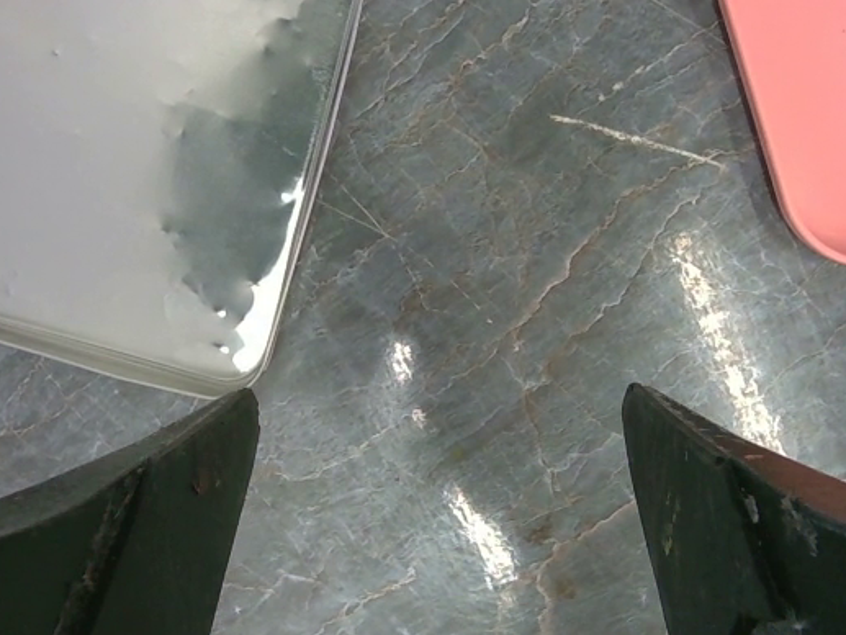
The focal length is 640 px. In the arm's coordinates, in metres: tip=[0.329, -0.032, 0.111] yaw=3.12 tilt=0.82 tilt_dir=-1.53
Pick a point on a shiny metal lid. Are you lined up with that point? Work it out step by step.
Shiny metal lid: pixel (126, 90)
Spot straight below the gripper: (458, 355)
Gap right in the image ≈ -0.124 m
Gap up in the image ≈ 0.101 m
Image right, in the arm's axes = (cos(yaw), sin(yaw)) = (cos(3.12), sin(3.12)) = (-1.000, 0.022)
Image up, in the arm's axes = (-sin(yaw), cos(yaw)) = (-0.022, -1.000)
Move = gap right × image right + gap up × image up = -0.124 × (-1.000, 0.022) + 0.101 × (-0.022, -1.000) = (0.122, -0.104) m
Goal = tip + move = (0.329, -0.032) + (0.122, -0.104) = (0.451, -0.136) m
Distance to move = √(0.122² + (-0.104)²) = 0.160 m
Lined up (within 0.02 m)? 0.160 ≥ 0.02, so no
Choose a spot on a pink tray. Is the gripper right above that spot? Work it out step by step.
Pink tray: pixel (841, 13)
Spot straight below the gripper: (458, 355)
Gap right in the image ≈ 0.138 m
Gap up in the image ≈ 0.125 m
Image right, in the arm's axes = (cos(yaw), sin(yaw)) = (cos(3.12), sin(3.12)) = (-1.000, 0.022)
Image up, in the arm's axes = (-sin(yaw), cos(yaw)) = (-0.022, -1.000)
Move = gap right × image right + gap up × image up = 0.138 × (-1.000, 0.022) + 0.125 × (-0.022, -1.000) = (-0.141, -0.122) m
Goal = tip + move = (0.329, -0.032) + (-0.141, -0.122) = (0.188, -0.154) m
Distance to move = √((-0.141)² + (-0.122)²) = 0.186 m
Lined up (within 0.02 m)? 0.186 ≥ 0.02, so no
